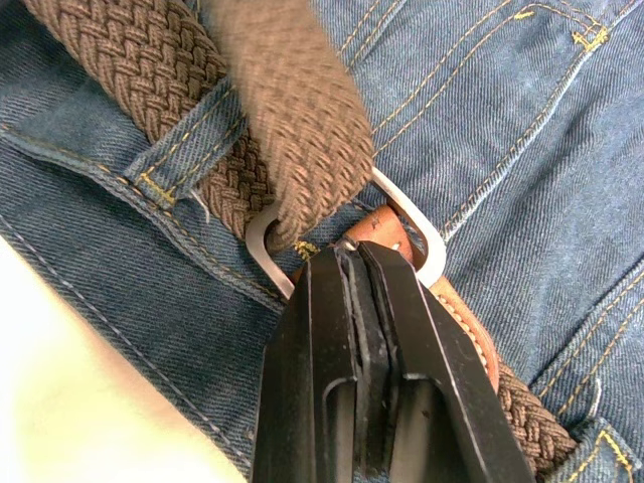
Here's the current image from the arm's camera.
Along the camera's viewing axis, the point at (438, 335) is 64 millimeters out.
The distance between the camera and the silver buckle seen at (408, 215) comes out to 109 millimeters.
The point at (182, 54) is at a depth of 100 millimeters.
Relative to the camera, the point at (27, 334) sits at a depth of 102 millimeters.
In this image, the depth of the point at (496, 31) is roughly 148 millimeters.
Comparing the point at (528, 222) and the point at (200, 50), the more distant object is the point at (528, 222).
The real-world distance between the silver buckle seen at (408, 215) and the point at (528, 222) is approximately 45 millimeters.
